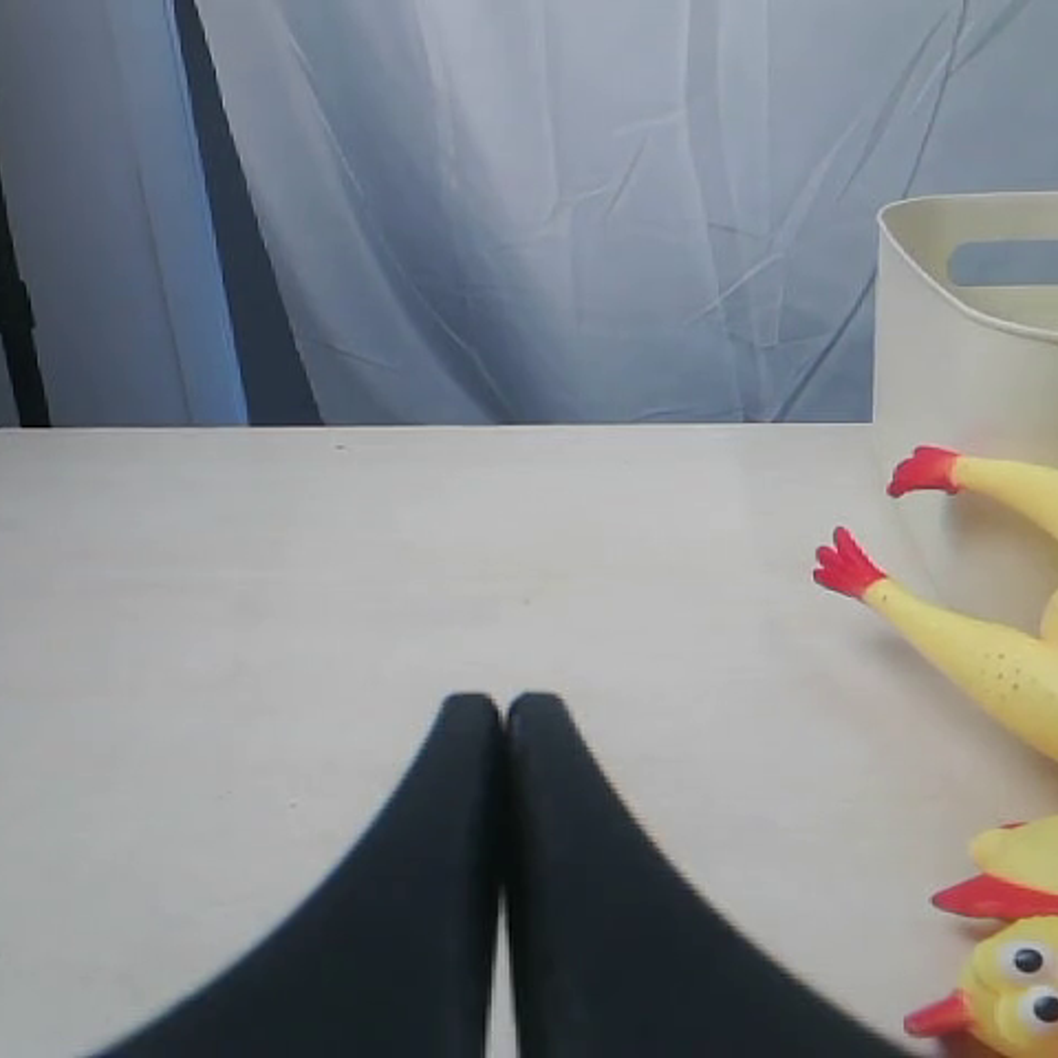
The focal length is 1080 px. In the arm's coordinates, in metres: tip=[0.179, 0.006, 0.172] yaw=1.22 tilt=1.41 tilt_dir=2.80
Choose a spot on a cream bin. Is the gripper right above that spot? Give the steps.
Cream bin: at (1028, 331)
Going straight down, the gripper lands: below the picture
Offset right in the picture ≈ 0.187 m
Offset up in the picture ≈ 0.281 m
Picture right, in the arm's axes = (cos(yaw), sin(yaw)) = (cos(1.22), sin(1.22)) = (0.344, 0.939)
Picture up, in the arm's axes = (-sin(yaw), cos(yaw)) = (-0.939, 0.344)
Move = offset right × picture right + offset up × picture up = 0.187 × (0.344, 0.939) + 0.281 × (-0.939, 0.344) = (-0.200, 0.272) m
Target = tip + move = (0.179, 0.006) + (-0.200, 0.272) = (-0.021, 0.278) m
Distance to move = √((-0.200)² + 0.272²) = 0.338 m
Lined up (within 0.02 m)? 0.338 ≥ 0.02, so no
